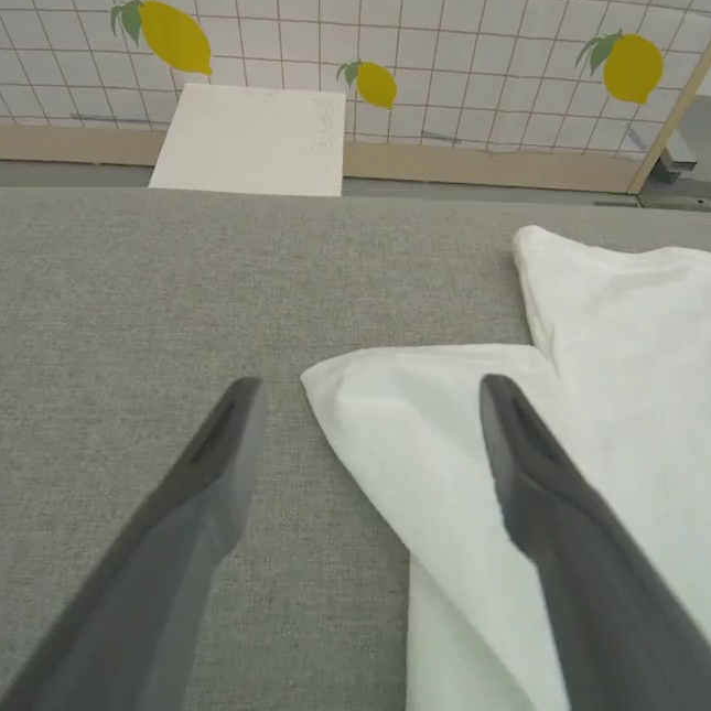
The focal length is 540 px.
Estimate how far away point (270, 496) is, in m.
0.200
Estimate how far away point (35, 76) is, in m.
0.726
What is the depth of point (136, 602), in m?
0.065
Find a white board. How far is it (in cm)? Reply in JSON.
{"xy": [256, 137], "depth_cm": 67.8}
